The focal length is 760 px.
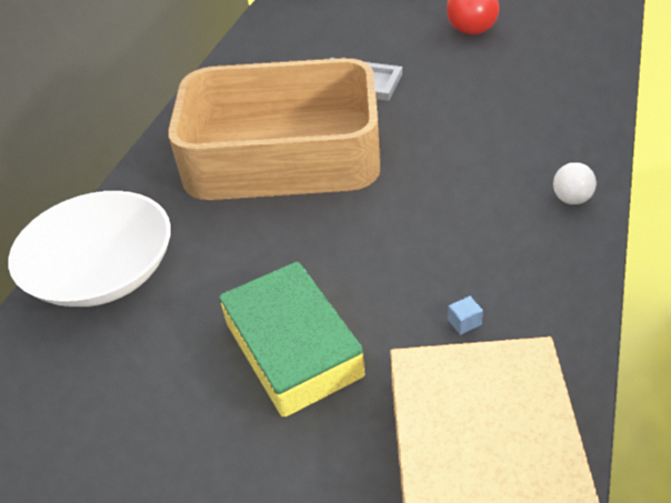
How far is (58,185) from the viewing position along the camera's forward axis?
111.1cm

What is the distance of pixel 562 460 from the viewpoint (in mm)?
486

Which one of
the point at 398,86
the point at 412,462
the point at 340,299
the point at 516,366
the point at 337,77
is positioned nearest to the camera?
the point at 412,462

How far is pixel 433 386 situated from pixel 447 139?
0.358 meters

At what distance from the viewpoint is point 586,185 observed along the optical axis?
2.289 ft

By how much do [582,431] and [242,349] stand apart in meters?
0.275

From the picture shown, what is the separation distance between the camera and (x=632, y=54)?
2.976 ft

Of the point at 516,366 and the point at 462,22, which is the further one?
the point at 462,22

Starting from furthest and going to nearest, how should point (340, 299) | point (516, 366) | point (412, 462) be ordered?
point (340, 299) > point (516, 366) > point (412, 462)

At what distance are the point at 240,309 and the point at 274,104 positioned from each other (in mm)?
322

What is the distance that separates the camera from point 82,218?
0.733 metres

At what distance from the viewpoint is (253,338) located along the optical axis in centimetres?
59.5

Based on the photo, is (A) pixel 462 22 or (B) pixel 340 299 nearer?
(B) pixel 340 299

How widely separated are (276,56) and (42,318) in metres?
0.456

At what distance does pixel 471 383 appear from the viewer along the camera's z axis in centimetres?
53.5

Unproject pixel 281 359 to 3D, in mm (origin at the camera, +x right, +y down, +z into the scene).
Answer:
(-41, 82, 578)

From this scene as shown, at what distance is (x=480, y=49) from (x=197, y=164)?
0.409m

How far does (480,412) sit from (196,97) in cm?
49.2

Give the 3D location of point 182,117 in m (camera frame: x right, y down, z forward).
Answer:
(-0.155, -0.137, 0.783)

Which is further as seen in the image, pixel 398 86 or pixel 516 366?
pixel 398 86

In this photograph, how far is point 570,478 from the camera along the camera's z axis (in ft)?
1.566

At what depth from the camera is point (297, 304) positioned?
0.615 meters

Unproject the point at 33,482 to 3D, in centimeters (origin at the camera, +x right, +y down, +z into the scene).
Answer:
(-21.7, 16.7, 56.4)
